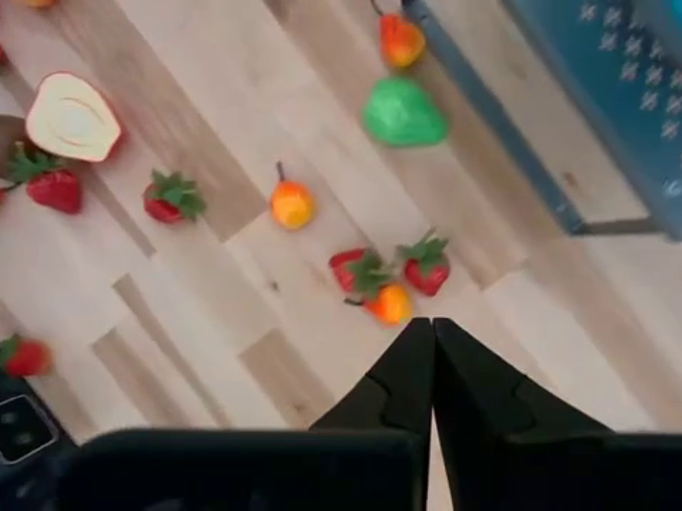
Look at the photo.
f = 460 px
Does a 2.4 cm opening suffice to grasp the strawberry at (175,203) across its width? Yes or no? No.
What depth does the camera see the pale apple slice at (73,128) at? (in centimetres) Roughly 31.9 cm.
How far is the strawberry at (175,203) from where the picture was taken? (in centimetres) Roughly 31.7 cm.
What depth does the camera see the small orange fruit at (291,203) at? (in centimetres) Roughly 31.8 cm.
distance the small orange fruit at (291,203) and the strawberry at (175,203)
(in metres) Roughly 0.080 m.
